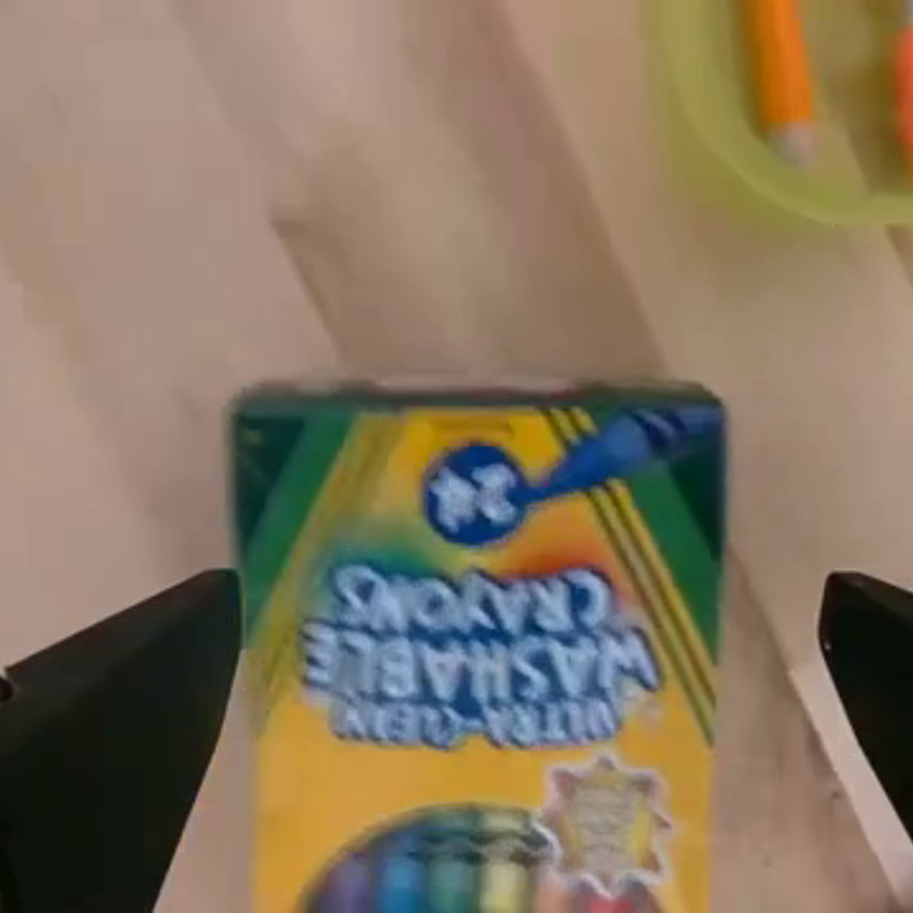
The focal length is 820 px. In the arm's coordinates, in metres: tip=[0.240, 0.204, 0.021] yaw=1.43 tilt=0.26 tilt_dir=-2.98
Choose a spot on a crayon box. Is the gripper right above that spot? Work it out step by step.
Crayon box: at (475, 635)
Spot straight below the gripper: (539, 579)
Offset right in the image ≈ -0.009 m
Offset up in the image ≈ -0.008 m
Image right, in the arm's axes = (cos(yaw), sin(yaw)) = (cos(1.43), sin(1.43)) = (0.140, 0.990)
Image up, in the arm's axes = (-sin(yaw), cos(yaw)) = (-0.990, 0.140)
Move = offset right × image right + offset up × image up = -0.009 × (0.140, 0.990) + (-0.008) × (-0.990, 0.140) = (0.007, -0.010) m
Target = tip + move = (0.240, 0.204) + (0.007, -0.010) = (0.247, 0.194) m
Length of the move = √(0.007² + (-0.010)²) = 0.012 m
Lined up (within 0.02 m)? 0.012 < 0.02, so yes
